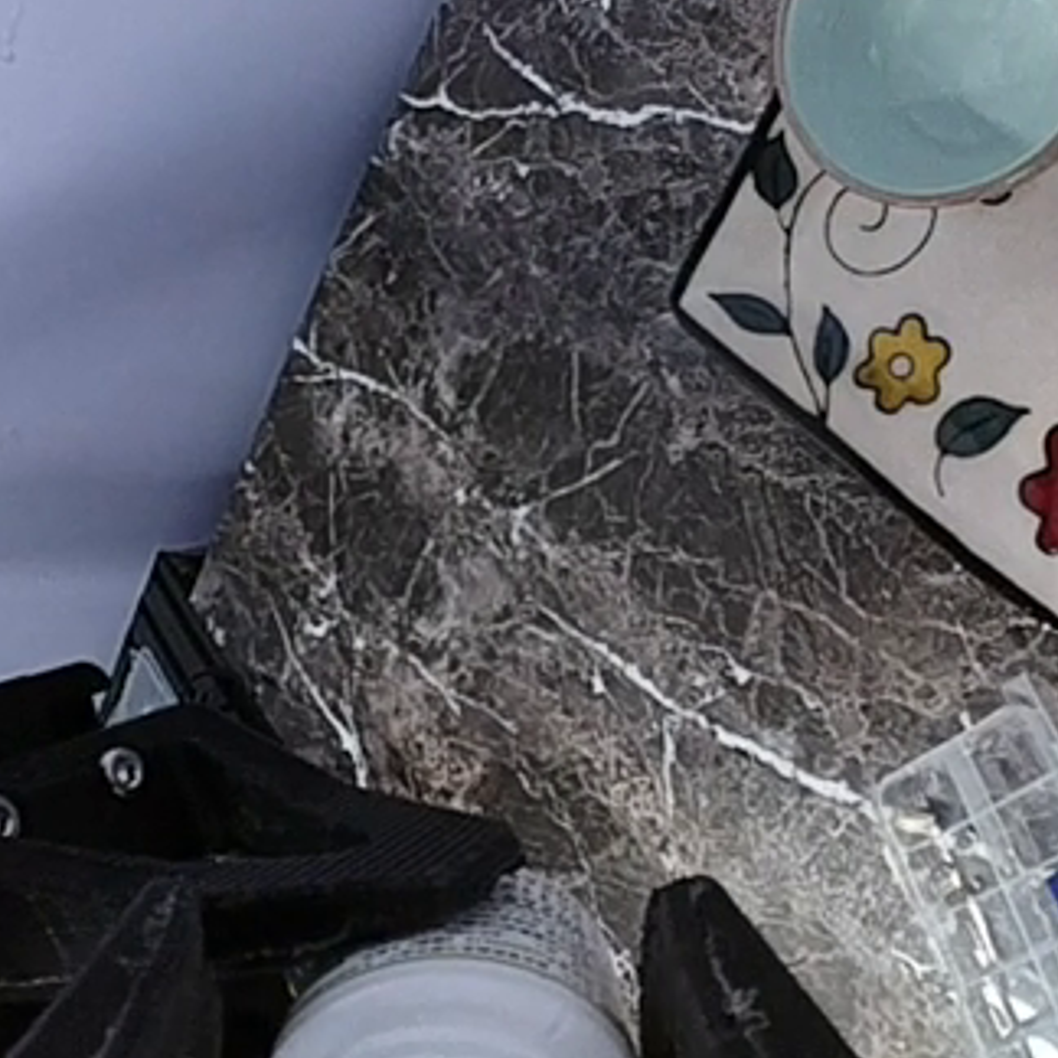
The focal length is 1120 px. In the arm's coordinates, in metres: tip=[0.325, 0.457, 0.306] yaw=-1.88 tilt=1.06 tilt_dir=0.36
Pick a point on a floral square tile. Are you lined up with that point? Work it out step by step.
Floral square tile: at (1004, 354)
Going straight down, the gripper lands at: (431, 933)
Error right in the picture: about -0.036 m, after correcting for the viewing angle (in raw pixels, the point is right of the landing spot)
Error up in the picture: about 0.125 m
Picture right, in the arm's axes = (cos(yaw), sin(yaw)) = (cos(-1.88), sin(-1.88)) = (-0.304, -0.953)
Picture up, in the arm's axes = (-sin(yaw), cos(yaw)) = (0.953, -0.304)
Move = error right * picture right + error up * picture up = -0.036 * (-0.304, -0.953) + 0.125 * (0.953, -0.304) = (0.130, -0.004) m
Target = tip + move = (0.325, 0.457) + (0.130, -0.004) = (0.455, 0.453) m
Distance to move = sqrt(0.130^2 + (-0.004)^2) = 0.130 m
Lined up (within 0.02 m)? 0.130 >= 0.02, so no
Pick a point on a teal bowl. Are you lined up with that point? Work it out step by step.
Teal bowl: at (948, 21)
Going straight down, the gripper lands at: (431, 933)
Error right in the picture: about -0.020 m, after correcting for the viewing angle (in raw pixels, the point is right of the landing spot)
Error up in the picture: about 0.232 m
Picture right, in the arm's axes = (cos(yaw), sin(yaw)) = (cos(-1.88), sin(-1.88)) = (-0.304, -0.953)
Picture up, in the arm's axes = (-sin(yaw), cos(yaw)) = (0.953, -0.304)
Move = error right * picture right + error up * picture up = -0.020 * (-0.304, -0.953) + 0.232 * (0.953, -0.304) = (0.227, -0.051) m
Target = tip + move = (0.325, 0.457) + (0.227, -0.051) = (0.552, 0.406) m
Distance to move = sqrt(0.227^2 + (-0.051)^2) = 0.233 m
Lined up (within 0.02 m)? 0.233 >= 0.02, so no
